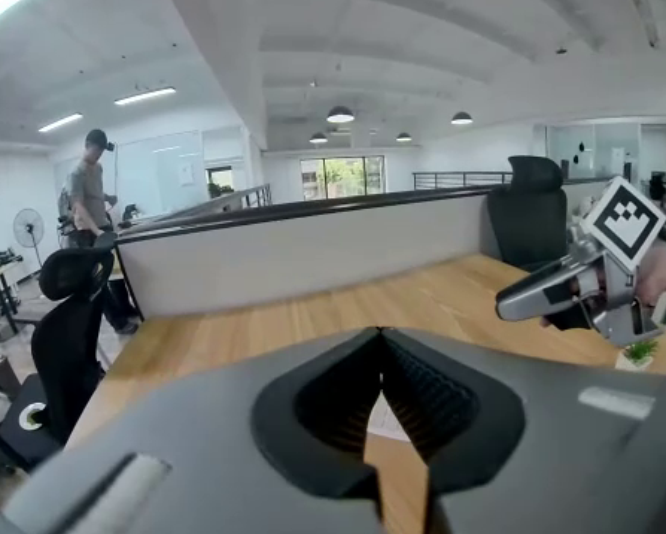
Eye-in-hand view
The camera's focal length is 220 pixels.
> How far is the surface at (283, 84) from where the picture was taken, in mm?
approx. 4126 millimeters
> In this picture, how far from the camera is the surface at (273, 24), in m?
approx. 2.36 meters
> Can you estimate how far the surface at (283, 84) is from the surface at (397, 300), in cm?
approx. 561 centimeters
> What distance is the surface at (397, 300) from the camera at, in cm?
approx. 62 centimeters
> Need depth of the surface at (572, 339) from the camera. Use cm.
approx. 31 centimeters
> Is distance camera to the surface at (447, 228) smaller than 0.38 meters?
nope
